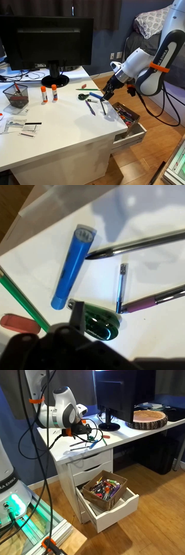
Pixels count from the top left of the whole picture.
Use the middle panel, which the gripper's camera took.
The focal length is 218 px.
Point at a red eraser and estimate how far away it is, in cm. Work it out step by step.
Location: (19, 323)
Edges: (0, 318), (40, 330)
Size in the image = sqrt((40 - 0)^2 + (330 - 318)^2) = 42 px
Actual size ≈ 5.9 cm
Distance = focal length * actual size / size in the image = 218 * 5.9 / 42 = 30.6 cm
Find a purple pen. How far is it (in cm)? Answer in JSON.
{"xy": [182, 292], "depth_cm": 23.4}
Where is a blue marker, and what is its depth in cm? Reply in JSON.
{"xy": [71, 269], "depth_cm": 21.6}
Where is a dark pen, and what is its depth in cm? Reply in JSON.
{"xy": [170, 237], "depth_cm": 18.5}
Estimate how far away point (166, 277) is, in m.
0.229
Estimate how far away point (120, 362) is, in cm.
8.5
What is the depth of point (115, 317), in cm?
29.4
